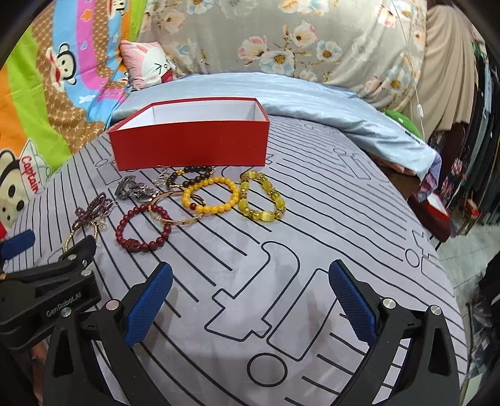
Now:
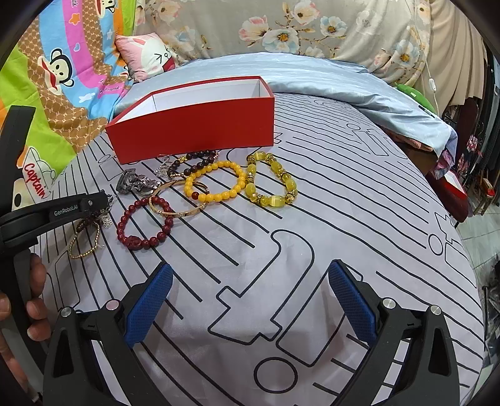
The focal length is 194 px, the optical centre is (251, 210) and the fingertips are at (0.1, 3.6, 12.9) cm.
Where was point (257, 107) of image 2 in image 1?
[252, 130]
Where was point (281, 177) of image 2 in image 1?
[271, 195]
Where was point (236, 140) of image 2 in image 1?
[230, 158]
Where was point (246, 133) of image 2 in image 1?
[240, 153]
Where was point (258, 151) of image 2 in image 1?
[251, 169]
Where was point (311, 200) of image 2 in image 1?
[297, 216]
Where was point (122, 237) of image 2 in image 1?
[121, 240]
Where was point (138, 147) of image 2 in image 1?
[137, 156]
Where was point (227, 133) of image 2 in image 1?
[222, 152]
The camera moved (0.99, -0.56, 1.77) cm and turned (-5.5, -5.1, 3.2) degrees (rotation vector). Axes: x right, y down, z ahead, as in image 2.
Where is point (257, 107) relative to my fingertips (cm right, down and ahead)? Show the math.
In image 1: (252, 130)
Lens distortion: too large to triangulate
Estimated depth ≈ 19.8 cm
Right of the camera ≈ 0.8 cm
Down from the camera ≈ -11.6 cm
Offset = (right, down, depth) - fingertips = (0.8, -11.6, 19.8) - (0.1, 3.6, 12.9) = (0.7, -15.2, 6.9) cm
If I closed now, would that point be between the fingertips? no
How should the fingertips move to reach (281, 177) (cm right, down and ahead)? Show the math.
In image 1: (271, 195)
Lens distortion: small
Without the rotation = (271, 195) rotated by (5.5, 5.1, -3.2) degrees = (288, 174)
Shift in x = 288 - 281 = 7 px, too small to triangulate
Estimated depth ≈ 19.8 cm
Right of the camera = (x - centre x) × depth / focal length = (281 - 251) × 19.8 / 194 = 3.1 cm
Down from the camera = (y - centre y) × depth / focal length = (177 - 210) × 19.8 / 194 = -3.4 cm
Offset = (right, down, depth) - fingertips = (3.1, -3.4, 19.8) - (0.1, 3.6, 12.9) = (3.0, -7.0, 6.9) cm
If I closed now, would that point be between the fingertips? no
